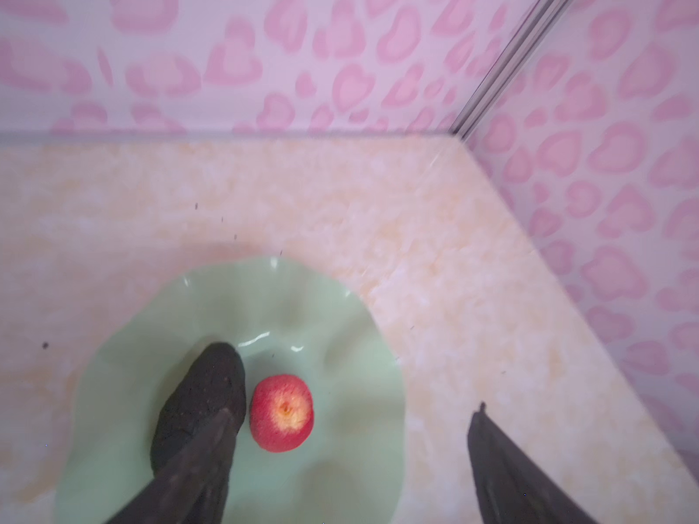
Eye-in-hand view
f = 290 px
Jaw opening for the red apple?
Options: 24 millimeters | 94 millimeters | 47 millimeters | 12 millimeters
47 millimeters
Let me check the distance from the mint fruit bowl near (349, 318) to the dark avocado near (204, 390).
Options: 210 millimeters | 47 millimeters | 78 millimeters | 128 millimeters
128 millimeters
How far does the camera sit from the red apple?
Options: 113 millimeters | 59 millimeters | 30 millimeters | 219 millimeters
219 millimeters
